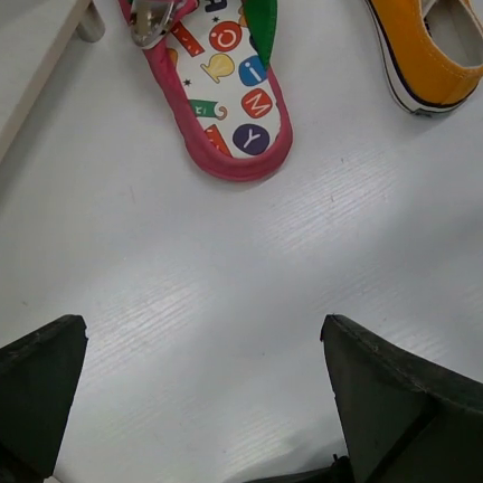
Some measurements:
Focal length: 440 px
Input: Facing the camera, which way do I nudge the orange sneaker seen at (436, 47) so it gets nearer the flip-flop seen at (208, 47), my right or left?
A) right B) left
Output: A) right
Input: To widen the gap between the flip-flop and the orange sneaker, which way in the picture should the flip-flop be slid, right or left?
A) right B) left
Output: B) left
